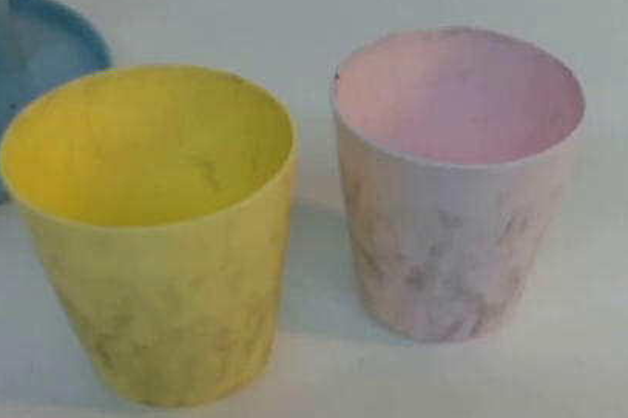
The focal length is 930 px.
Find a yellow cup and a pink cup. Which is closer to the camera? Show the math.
Yellow cup: pixel (153, 235), depth ~ 22.5 cm
Pink cup: pixel (455, 179), depth ~ 25.2 cm
Comparison: 22.5 < 25.2
Closer: yellow cup
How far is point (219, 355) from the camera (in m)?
0.273
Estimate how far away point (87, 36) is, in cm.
43.6
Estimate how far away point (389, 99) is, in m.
0.309
